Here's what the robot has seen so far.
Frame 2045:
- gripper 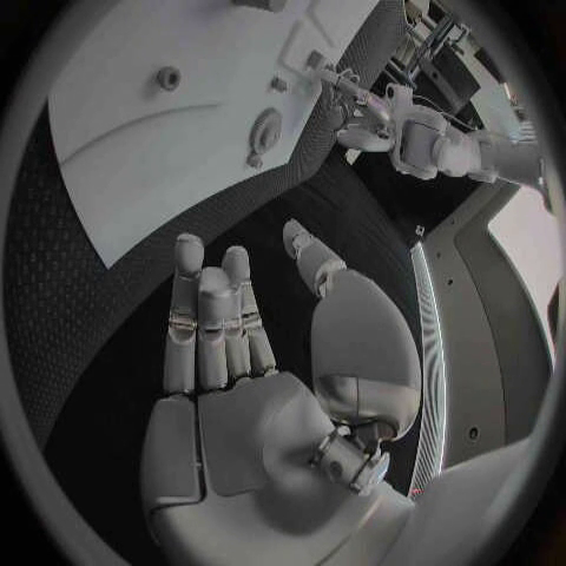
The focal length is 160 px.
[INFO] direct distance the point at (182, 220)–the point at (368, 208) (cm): 243
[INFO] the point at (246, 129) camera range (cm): 17
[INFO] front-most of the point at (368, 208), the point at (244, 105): point at (244, 105)
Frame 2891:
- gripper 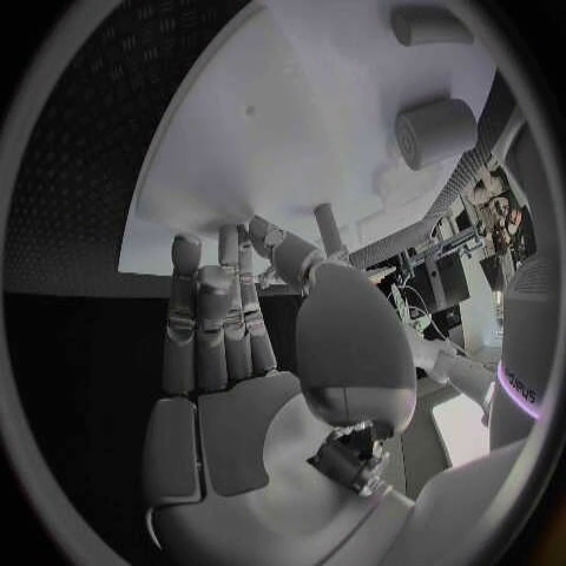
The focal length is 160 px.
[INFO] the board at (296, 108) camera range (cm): 5
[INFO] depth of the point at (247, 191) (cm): 9
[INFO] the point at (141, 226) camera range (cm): 8
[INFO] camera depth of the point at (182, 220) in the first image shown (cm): 20
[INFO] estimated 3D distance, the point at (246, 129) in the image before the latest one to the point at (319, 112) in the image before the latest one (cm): 25
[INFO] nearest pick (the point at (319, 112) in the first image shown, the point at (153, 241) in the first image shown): point at (153, 241) in the first image shown
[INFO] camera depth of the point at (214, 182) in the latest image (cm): 8
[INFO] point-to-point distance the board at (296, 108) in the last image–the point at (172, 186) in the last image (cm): 7
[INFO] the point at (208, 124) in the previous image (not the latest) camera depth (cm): 12
